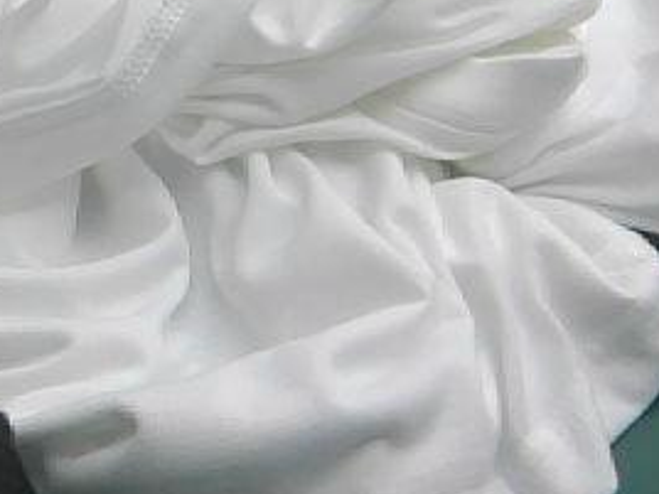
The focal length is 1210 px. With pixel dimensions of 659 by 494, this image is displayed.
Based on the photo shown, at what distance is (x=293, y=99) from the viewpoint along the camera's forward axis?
29.8 centimetres

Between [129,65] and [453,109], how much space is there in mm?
82

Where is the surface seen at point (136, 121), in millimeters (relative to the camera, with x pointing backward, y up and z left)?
(-287, 30, 46)

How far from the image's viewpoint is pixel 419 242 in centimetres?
28.5

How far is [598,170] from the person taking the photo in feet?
1.046

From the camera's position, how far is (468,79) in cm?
30.7

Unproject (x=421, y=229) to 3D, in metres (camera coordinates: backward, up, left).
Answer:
(-0.287, 0.004, -0.022)

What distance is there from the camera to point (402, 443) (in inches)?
9.86

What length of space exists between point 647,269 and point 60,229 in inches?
5.69

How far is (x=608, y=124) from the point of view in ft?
1.063

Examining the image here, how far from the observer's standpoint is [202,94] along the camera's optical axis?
0.980 feet

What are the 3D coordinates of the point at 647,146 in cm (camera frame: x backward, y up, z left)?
(-31.5, 2.6, -8.3)

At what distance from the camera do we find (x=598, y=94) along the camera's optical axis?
33.3 centimetres

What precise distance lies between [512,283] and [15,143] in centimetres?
12.3

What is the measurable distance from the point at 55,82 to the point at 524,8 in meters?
0.123

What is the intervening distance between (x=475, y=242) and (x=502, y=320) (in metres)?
0.022

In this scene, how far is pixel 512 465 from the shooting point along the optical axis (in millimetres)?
264
